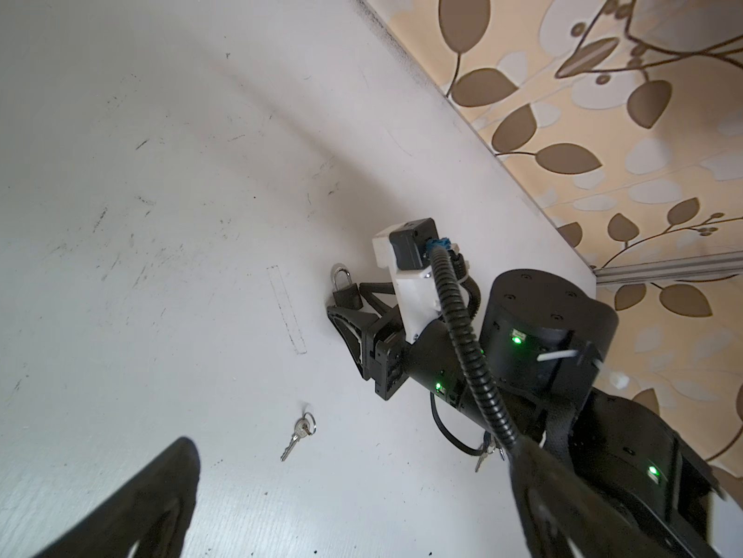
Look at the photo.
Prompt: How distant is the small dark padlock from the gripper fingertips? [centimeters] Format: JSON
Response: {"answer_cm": 26}

